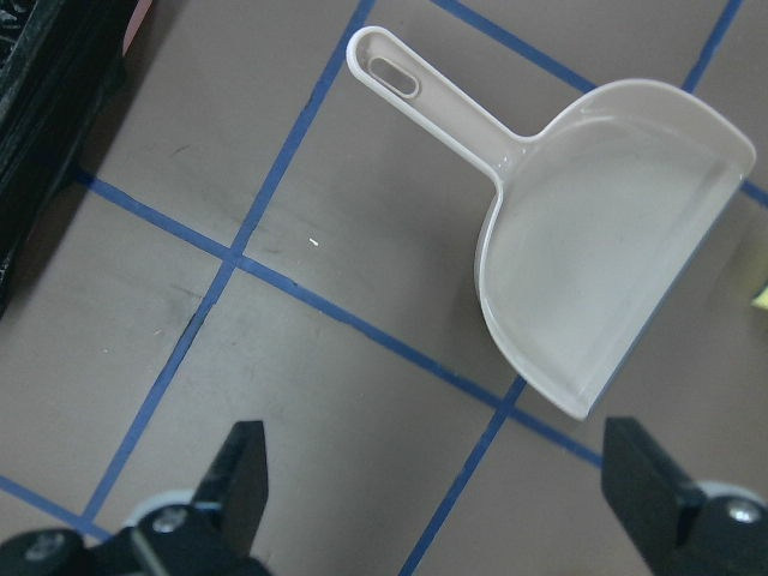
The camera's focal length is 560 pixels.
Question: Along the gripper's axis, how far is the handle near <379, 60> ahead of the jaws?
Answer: Roughly 287 mm ahead of the tips.

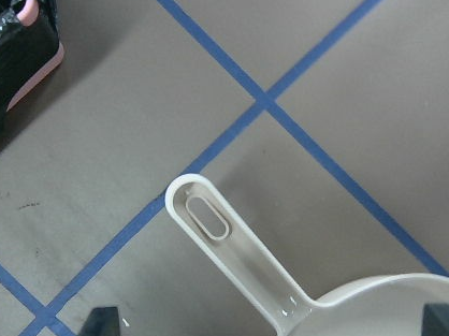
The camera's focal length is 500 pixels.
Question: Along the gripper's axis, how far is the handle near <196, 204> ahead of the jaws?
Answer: Roughly 231 mm ahead of the tips.

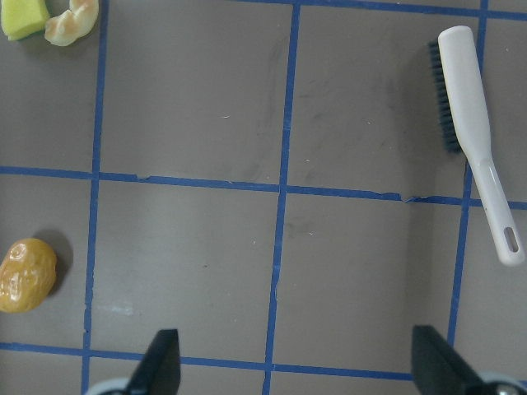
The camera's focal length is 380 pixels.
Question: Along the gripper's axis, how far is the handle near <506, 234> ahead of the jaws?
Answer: Roughly 257 mm ahead of the tips.

